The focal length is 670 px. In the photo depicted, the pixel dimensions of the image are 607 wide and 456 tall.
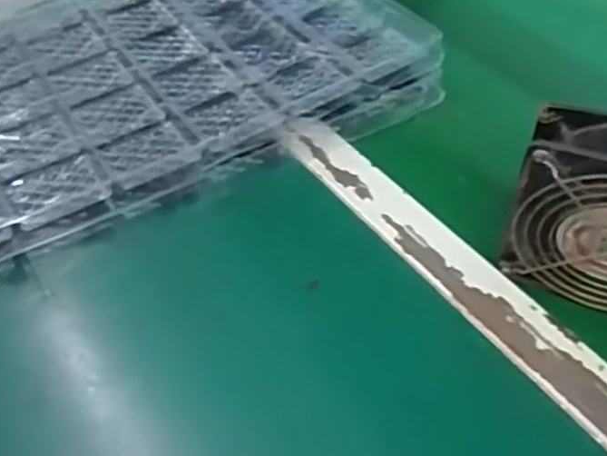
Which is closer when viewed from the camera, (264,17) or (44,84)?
(44,84)

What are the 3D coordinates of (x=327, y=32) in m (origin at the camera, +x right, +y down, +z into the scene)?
(0.020, -0.172, 0.589)

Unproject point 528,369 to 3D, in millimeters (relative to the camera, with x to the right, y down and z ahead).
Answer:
(126, 79, 399)

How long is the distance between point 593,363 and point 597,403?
0.079ft

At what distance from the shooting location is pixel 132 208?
1.541 feet

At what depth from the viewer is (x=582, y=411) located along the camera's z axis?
0.383 metres

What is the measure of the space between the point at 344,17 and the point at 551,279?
0.992 ft

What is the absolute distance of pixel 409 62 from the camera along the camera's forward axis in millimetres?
545

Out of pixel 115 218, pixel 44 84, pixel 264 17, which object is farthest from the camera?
pixel 264 17

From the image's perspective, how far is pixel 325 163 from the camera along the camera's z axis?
51.4 cm

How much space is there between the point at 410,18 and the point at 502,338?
289mm

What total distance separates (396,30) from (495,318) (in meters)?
0.271

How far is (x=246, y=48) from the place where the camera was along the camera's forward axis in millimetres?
568

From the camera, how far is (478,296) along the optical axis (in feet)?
1.418

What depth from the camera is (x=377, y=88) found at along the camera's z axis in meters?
0.533

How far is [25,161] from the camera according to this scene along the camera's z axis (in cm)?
46.9

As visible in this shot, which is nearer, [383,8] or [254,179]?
[254,179]

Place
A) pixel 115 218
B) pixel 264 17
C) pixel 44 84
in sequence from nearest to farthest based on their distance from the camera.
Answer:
pixel 115 218 < pixel 44 84 < pixel 264 17

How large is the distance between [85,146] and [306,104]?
0.167m

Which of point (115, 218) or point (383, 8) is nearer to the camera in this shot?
point (115, 218)

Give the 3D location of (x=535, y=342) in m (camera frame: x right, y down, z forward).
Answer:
(0.133, 0.066, 0.409)

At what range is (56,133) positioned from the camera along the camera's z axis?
1.613ft

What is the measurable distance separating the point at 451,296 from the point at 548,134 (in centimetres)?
11.2
